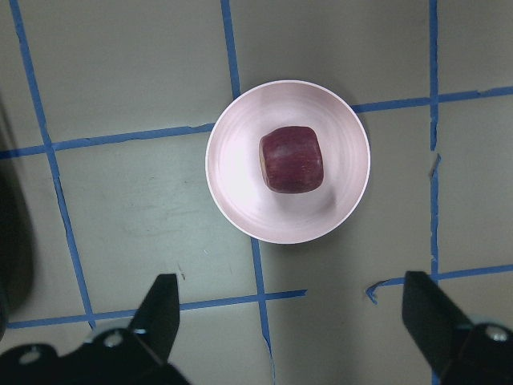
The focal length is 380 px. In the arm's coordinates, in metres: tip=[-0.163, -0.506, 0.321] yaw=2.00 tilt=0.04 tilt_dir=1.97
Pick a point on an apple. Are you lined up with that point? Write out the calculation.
Apple: at (291, 156)
Going straight down, the gripper lands at: (271, 181)
Gap right in the picture ≈ 0.021 m
Gap up in the picture ≈ 0.026 m
Picture right, in the arm's axes = (cos(yaw), sin(yaw)) = (cos(2.00), sin(2.00)) = (-0.416, 0.909)
Picture up, in the arm's axes = (-sin(yaw), cos(yaw)) = (-0.909, -0.416)
Move = gap right · picture right + gap up · picture up = 0.021 · (-0.416, 0.909) + 0.026 · (-0.909, -0.416) = (-0.032, 0.008) m
Target = tip + move = (-0.163, -0.506) + (-0.032, 0.008) = (-0.195, -0.498) m
Distance to move = √((-0.032)² + 0.008²) = 0.033 m
Lined up (within 0.02 m)? 0.033 ≥ 0.02, so no
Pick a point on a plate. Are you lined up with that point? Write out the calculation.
Plate: at (273, 216)
Going straight down, the gripper lands at: (271, 181)
Gap right in the picture ≈ 0.005 m
Gap up in the picture ≈ -0.058 m
Picture right, in the arm's axes = (cos(yaw), sin(yaw)) = (cos(2.00), sin(2.00)) = (-0.416, 0.909)
Picture up, in the arm's axes = (-sin(yaw), cos(yaw)) = (-0.909, -0.416)
Move = gap right · picture right + gap up · picture up = 0.005 · (-0.416, 0.909) + (-0.058) · (-0.909, -0.416) = (0.051, 0.029) m
Target = tip + move = (-0.163, -0.506) + (0.051, 0.029) = (-0.112, -0.477) m
Distance to move = √(0.051² + 0.029²) = 0.059 m
Lined up (within 0.02 m)? 0.059 ≥ 0.02, so no
